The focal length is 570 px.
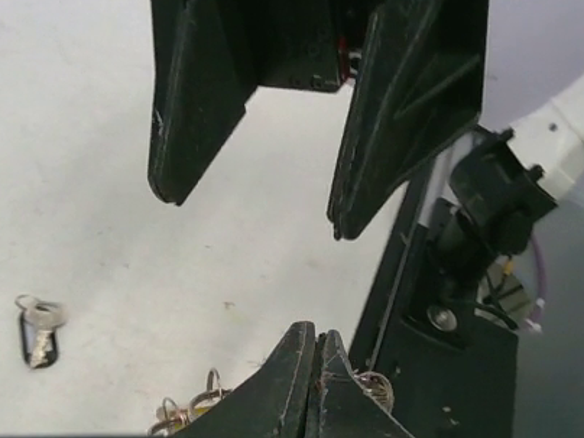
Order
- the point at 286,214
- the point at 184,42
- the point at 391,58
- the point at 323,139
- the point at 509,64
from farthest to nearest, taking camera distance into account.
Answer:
the point at 509,64
the point at 323,139
the point at 286,214
the point at 184,42
the point at 391,58

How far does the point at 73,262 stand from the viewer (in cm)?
44.5

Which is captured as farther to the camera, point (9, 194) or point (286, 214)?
point (286, 214)

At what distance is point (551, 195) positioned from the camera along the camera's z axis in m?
0.473

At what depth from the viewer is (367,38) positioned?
0.573 ft

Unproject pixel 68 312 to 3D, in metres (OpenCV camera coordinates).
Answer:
(-0.160, 0.068, 0.415)

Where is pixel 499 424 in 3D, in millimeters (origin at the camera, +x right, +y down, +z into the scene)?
(181, 178, 469)

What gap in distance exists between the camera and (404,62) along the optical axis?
17.0 cm

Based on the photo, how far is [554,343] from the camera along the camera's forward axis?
56.7cm

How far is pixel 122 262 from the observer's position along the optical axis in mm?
460

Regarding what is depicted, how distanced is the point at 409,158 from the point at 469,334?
15.05 inches

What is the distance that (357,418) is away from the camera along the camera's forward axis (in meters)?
0.083

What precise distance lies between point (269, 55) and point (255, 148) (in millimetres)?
389

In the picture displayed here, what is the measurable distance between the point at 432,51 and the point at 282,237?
36.9 centimetres

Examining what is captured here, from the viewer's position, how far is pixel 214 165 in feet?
1.889

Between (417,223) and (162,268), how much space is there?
0.288m

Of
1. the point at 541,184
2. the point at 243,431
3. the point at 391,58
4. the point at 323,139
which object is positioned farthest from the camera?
the point at 323,139

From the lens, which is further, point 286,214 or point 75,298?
point 286,214

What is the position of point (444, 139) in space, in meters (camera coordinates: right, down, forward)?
(0.052, -0.027, 0.192)

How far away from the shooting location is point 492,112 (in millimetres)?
787

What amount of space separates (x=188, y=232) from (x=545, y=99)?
0.521m

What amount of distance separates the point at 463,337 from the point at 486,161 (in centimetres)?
16.4
